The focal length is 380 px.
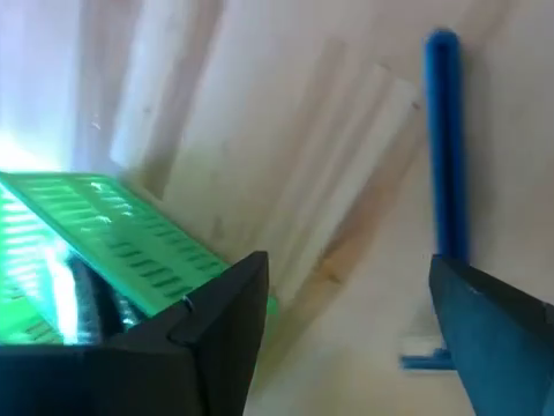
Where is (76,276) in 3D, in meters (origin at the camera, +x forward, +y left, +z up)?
(0.165, 0.083, -0.029)

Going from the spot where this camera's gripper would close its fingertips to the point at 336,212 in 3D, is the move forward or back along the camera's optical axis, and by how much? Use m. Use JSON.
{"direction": "forward", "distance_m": 0.045}

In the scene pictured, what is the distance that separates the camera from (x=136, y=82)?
7.74 inches

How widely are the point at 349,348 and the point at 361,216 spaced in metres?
0.06

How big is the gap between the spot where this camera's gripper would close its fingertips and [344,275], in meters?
0.05

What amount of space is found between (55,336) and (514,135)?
0.26 meters

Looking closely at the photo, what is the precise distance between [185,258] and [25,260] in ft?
0.31

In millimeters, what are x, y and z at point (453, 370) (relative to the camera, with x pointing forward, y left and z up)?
(141, -70, -65)

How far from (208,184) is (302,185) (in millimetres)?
53

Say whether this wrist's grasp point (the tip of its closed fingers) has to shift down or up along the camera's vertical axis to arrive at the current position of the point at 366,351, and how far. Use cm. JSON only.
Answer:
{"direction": "down", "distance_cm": 4.4}

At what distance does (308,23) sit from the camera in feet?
0.46

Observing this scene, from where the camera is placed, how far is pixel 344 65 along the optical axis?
136mm

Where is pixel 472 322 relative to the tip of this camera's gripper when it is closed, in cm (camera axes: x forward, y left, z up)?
(-3.0, -2.1, -0.5)

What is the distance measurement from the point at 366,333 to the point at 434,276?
2.78 inches

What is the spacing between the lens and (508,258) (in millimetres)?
120

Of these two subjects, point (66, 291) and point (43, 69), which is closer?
point (66, 291)

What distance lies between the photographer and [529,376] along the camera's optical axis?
6.0 cm

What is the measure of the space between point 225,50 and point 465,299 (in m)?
0.14

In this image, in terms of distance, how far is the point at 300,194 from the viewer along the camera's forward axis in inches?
6.30

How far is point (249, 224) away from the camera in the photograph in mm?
179

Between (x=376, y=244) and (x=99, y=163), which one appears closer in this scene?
(x=376, y=244)

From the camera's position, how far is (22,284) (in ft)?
0.72

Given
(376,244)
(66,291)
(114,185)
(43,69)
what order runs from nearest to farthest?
(376,244) → (66,291) → (114,185) → (43,69)

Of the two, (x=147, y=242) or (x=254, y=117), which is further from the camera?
(x=147, y=242)

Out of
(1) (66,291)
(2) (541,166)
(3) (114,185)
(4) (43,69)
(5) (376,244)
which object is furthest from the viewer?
(4) (43,69)

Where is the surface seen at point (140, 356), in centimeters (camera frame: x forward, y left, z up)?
(4.4, 1.6, -1.7)

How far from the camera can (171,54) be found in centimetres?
18.0
